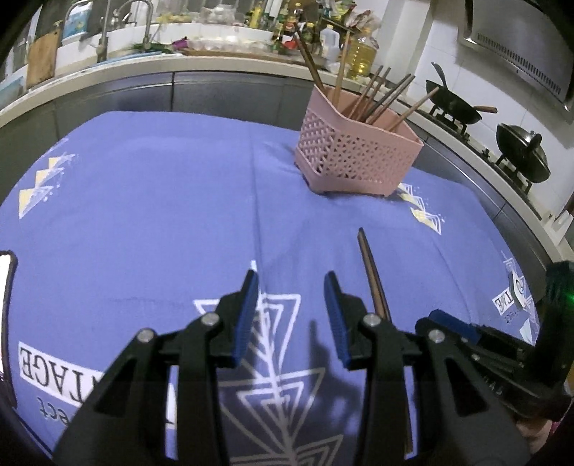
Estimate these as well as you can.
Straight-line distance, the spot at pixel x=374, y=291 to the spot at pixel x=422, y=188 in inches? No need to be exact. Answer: about 14 in
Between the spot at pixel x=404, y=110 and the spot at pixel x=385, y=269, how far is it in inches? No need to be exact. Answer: about 30 in
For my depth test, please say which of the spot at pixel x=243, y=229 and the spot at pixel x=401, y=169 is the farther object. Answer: the spot at pixel x=401, y=169
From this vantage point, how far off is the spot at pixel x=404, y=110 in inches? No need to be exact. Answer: about 27 in
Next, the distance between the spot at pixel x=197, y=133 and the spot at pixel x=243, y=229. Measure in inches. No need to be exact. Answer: about 8 in
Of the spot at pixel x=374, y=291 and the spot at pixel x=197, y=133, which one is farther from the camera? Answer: the spot at pixel x=197, y=133
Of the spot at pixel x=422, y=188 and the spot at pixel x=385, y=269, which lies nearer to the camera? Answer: the spot at pixel x=385, y=269
